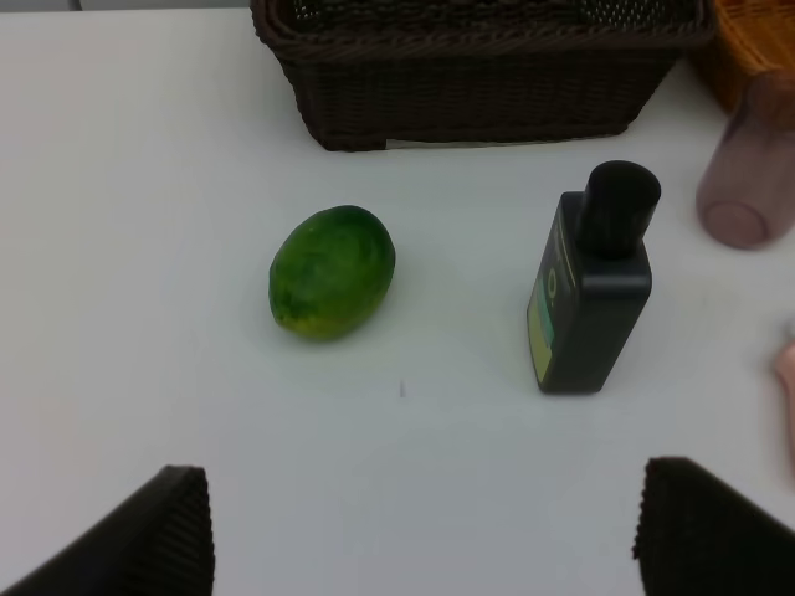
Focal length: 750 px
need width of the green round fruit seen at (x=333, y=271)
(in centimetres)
Approximately 6.3 centimetres

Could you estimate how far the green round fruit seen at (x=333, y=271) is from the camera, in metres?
Approximately 0.392 metres

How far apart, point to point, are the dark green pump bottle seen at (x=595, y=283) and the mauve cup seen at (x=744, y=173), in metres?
Approximately 0.180 metres

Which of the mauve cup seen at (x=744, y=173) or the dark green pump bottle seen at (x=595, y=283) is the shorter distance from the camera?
The dark green pump bottle

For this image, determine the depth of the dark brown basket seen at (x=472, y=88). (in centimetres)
Approximately 48.4 centimetres

